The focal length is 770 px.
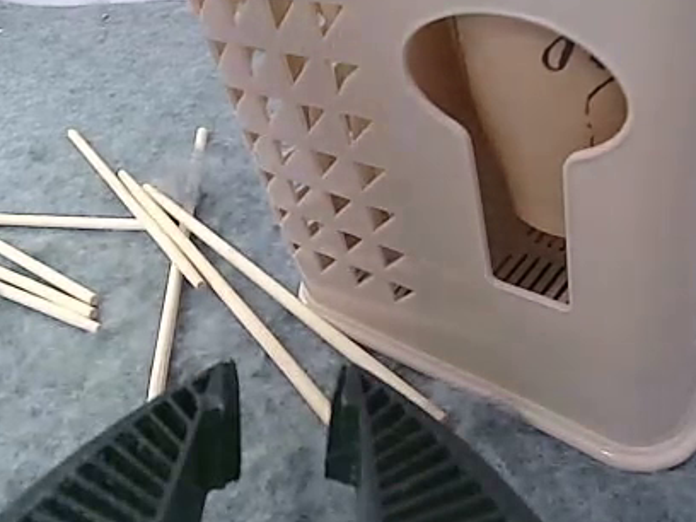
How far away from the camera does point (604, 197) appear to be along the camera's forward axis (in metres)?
0.164

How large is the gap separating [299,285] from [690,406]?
0.459 feet

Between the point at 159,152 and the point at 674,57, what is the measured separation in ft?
0.992

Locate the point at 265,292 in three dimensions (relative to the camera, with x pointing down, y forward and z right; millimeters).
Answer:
(12, 298, -32)

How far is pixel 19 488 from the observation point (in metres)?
0.255

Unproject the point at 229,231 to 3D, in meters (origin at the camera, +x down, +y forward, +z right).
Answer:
(-0.013, 0.331, -0.051)

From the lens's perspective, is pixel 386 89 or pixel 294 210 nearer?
pixel 386 89

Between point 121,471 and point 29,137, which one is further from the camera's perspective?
point 29,137

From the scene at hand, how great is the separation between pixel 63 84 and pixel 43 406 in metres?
0.282

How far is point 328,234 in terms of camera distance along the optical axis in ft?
0.790

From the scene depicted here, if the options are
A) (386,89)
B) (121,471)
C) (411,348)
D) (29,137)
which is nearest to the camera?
(121,471)

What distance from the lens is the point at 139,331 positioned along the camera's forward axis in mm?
297

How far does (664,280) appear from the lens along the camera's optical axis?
0.173 meters

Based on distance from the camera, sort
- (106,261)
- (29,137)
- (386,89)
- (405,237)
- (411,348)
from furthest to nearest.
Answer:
1. (29,137)
2. (106,261)
3. (411,348)
4. (405,237)
5. (386,89)

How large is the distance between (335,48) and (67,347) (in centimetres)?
18.1

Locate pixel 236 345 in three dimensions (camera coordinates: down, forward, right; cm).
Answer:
(3.1, 28.1, -4.1)

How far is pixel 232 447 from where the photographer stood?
128mm

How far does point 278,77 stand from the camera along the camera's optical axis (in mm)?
204

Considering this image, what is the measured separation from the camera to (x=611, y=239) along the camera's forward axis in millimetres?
171

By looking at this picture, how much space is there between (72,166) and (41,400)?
0.170 meters

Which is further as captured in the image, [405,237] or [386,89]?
[405,237]

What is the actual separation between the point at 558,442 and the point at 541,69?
0.368 feet

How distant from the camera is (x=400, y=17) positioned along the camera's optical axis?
164 millimetres
